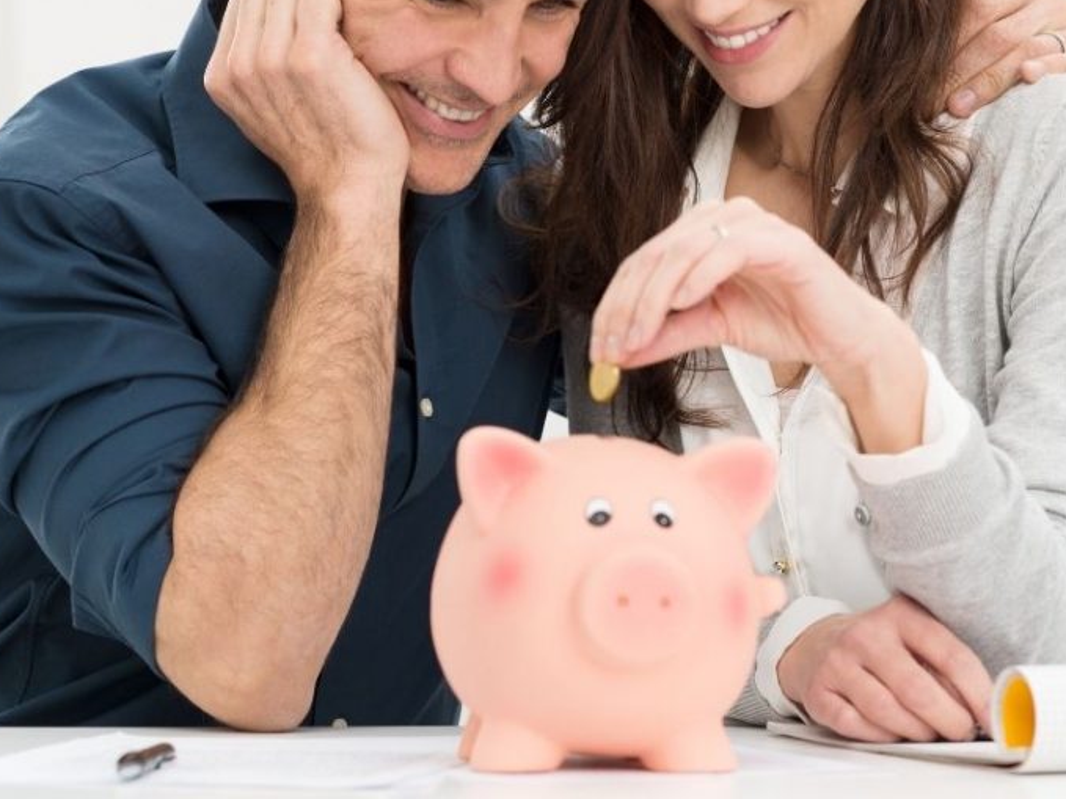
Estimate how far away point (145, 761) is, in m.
1.663
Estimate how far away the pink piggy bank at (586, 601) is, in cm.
161.5
